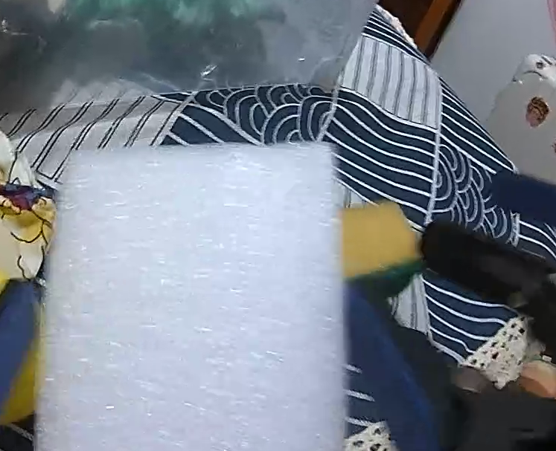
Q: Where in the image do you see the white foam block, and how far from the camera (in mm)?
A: (x=193, y=347), 102 mm
